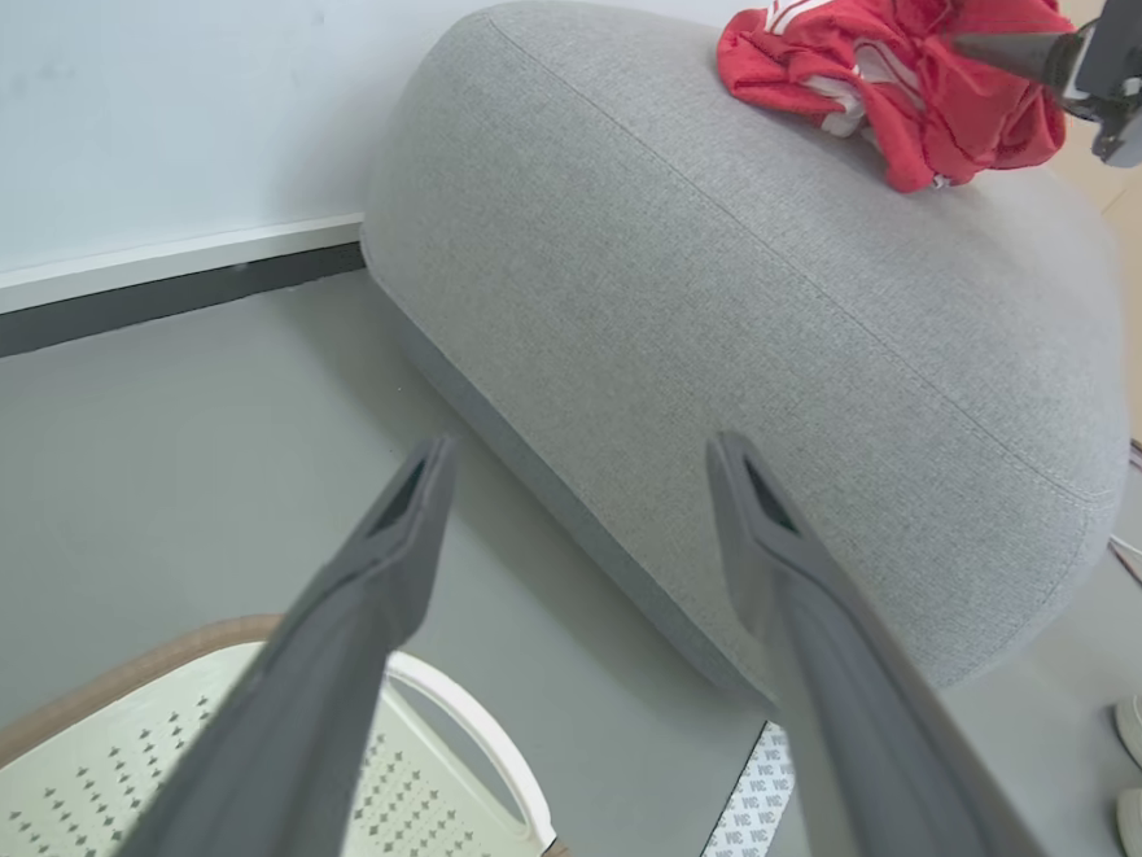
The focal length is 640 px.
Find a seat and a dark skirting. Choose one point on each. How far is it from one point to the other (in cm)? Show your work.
Seat: pixel (782, 304), depth ~ 34.4 cm
Dark skirting: pixel (43, 328), depth ~ 45.5 cm
Offset in the image plane ~ 50.0 cm
Depth offset = 45.5 - 34.4 = 11.1 cm
Total distance = sqrt(offset in the image plane**2 + depth offset**2) = sqrt(50.0**2 + 11.1**2) = 51.2 cm
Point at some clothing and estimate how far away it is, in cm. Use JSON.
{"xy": [883, 71], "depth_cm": 40.4}
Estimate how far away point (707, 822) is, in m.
0.429
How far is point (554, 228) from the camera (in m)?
0.391
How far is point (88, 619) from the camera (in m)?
0.359
